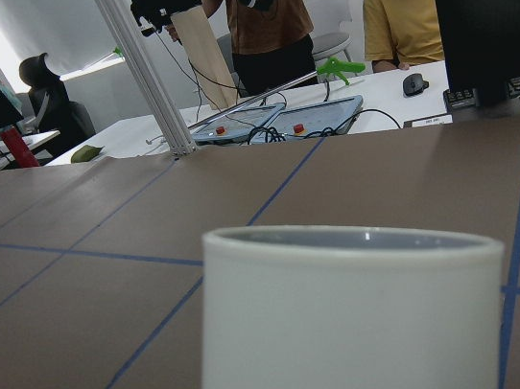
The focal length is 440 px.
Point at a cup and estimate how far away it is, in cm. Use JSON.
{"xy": [334, 324], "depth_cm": 10.1}
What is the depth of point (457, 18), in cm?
75.4
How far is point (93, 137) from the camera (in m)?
2.163
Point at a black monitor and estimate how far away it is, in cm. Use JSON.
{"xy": [515, 18], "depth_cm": 74.5}
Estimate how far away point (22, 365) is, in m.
0.599
